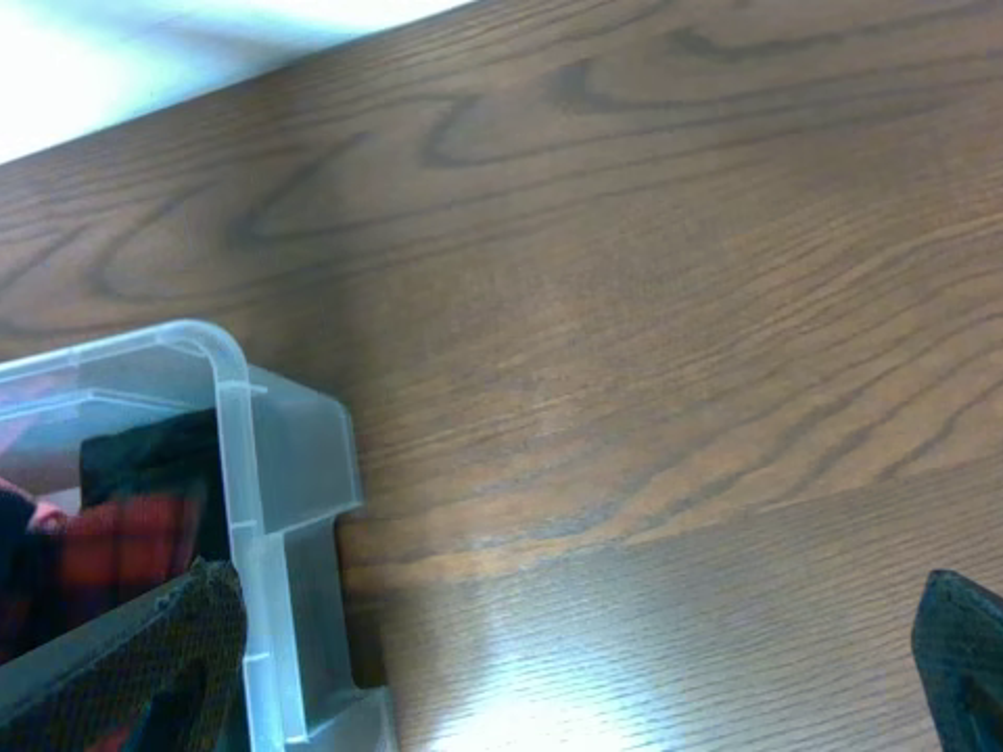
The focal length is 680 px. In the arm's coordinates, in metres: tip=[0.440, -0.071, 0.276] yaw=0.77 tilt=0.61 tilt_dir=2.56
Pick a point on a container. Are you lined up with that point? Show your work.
Container: pixel (11, 414)
Going straight down, the gripper lands at: (658, 521)
Error right in the image ≈ -0.291 m
Error up in the image ≈ 0.050 m
Image right, in the arm's axes = (cos(yaw), sin(yaw)) = (cos(0.77), sin(0.77)) = (0.718, 0.696)
Image up, in the arm's axes = (-sin(yaw), cos(yaw)) = (-0.696, 0.718)
Move = error right · image right + error up · image up = -0.291 · (0.718, 0.696) + 0.050 · (-0.696, 0.718) = (-0.244, -0.167) m
Target = tip + move = (0.440, -0.071) + (-0.244, -0.167) = (0.196, -0.238) m
Distance to move = √((-0.244)² + (-0.167)²) = 0.296 m
Lined up (within 0.02 m)? 0.296 ≥ 0.02, so no
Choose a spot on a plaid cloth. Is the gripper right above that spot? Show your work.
Plaid cloth: pixel (118, 556)
Going straight down, the gripper lands at: (658, 521)
Error right in the image ≈ -0.256 m
Error up in the image ≈ -0.017 m
Image right, in the arm's axes = (cos(yaw), sin(yaw)) = (cos(0.77), sin(0.77)) = (0.718, 0.696)
Image up, in the arm's axes = (-sin(yaw), cos(yaw)) = (-0.696, 0.718)
Move = error right · image right + error up · image up = -0.256 · (0.718, 0.696) + (-0.017) · (-0.696, 0.718) = (-0.172, -0.190) m
Target = tip + move = (0.440, -0.071) + (-0.172, -0.190) = (0.268, -0.261) m
Distance to move = √((-0.172)² + (-0.190)²) = 0.256 m
Lined up (within 0.02 m)? 0.256 ≥ 0.02, so no
